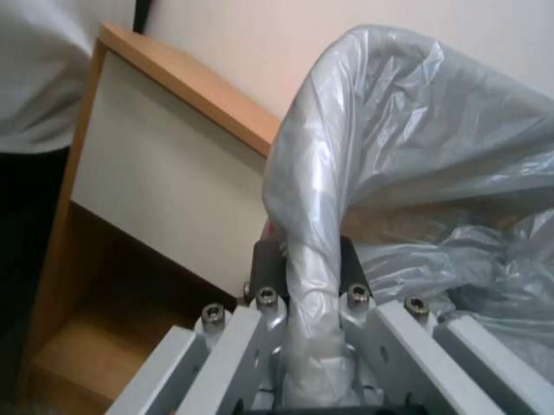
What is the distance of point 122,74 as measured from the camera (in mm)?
312

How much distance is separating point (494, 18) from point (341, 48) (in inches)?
27.73

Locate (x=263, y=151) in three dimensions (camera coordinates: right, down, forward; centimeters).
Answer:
(-1.6, -5.2, 33.1)

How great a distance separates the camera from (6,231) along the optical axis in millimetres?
495

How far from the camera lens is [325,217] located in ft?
0.347

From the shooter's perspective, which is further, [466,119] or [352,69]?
[466,119]

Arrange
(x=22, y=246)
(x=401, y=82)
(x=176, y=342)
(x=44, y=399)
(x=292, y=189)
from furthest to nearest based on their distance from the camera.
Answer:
1. (x=22, y=246)
2. (x=44, y=399)
3. (x=401, y=82)
4. (x=292, y=189)
5. (x=176, y=342)

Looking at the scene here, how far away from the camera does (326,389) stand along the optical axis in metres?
0.089

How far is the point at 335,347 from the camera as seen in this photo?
9.3cm

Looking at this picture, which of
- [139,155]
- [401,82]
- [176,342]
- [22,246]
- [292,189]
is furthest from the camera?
[22,246]

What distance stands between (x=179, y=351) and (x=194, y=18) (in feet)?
2.039

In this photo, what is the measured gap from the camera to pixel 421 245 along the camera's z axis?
0.191 metres

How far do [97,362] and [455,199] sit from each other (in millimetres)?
543

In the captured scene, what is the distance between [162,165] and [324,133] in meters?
0.277

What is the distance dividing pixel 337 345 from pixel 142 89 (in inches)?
12.36

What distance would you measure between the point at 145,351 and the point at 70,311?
13.7 centimetres

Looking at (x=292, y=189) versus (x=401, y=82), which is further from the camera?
(x=401, y=82)

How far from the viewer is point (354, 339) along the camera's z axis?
9.7 cm

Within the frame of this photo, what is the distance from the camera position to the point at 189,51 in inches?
23.59

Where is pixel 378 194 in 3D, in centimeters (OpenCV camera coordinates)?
(6.1, -0.7, 16.9)

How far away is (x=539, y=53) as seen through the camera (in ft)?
2.055

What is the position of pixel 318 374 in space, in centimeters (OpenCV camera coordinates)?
(1.3, 4.0, 9.0)

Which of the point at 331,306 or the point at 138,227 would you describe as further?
the point at 138,227
